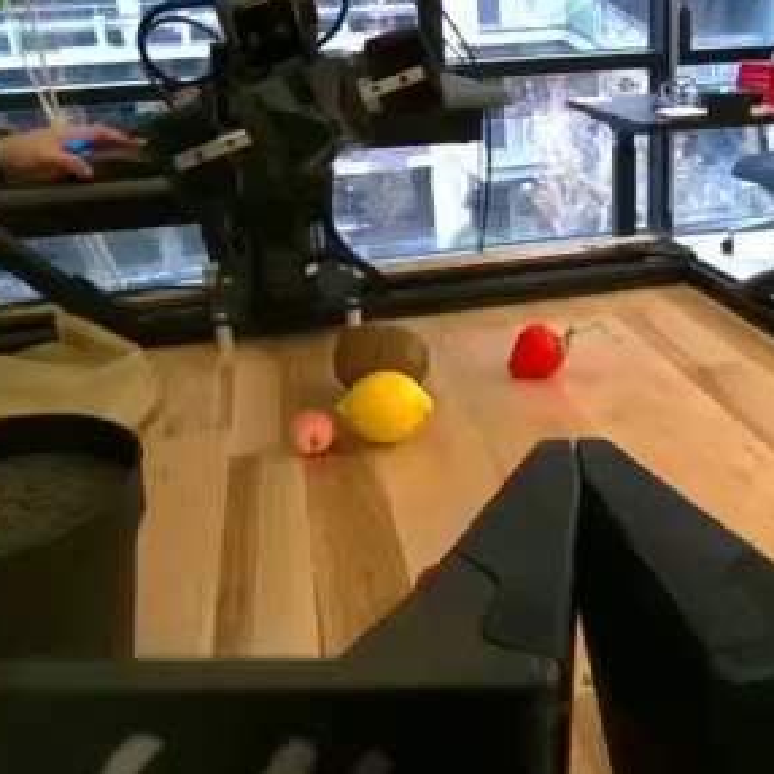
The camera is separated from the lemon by 51.6 cm.
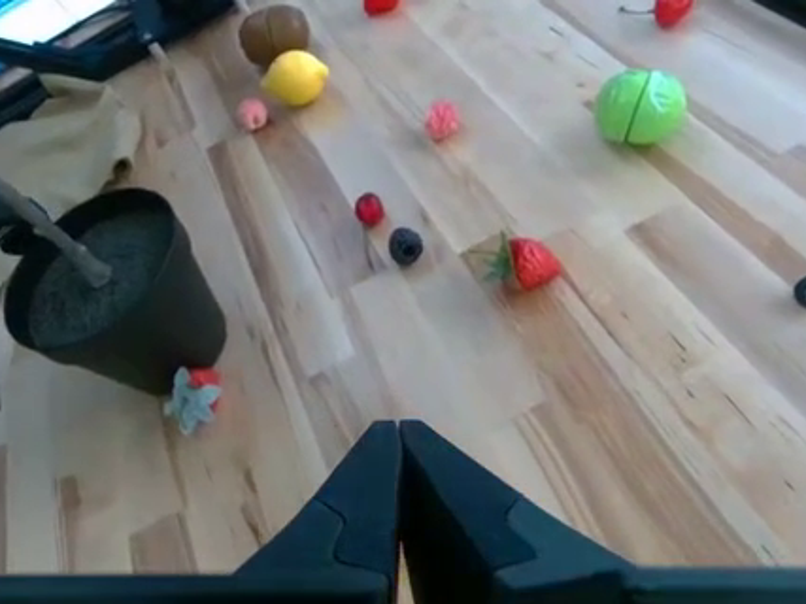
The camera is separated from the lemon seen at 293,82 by 50.9 cm.
